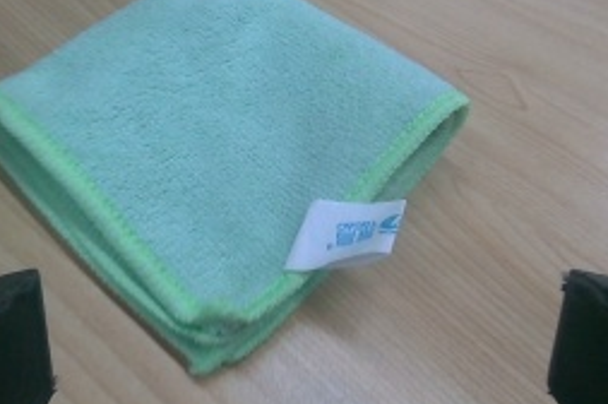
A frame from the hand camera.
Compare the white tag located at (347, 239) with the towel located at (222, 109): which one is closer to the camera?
the white tag
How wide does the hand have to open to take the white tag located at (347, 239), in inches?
~0.7 in
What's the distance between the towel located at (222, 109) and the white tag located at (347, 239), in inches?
~2.5 in
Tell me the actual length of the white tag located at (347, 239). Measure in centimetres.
~2.6 cm
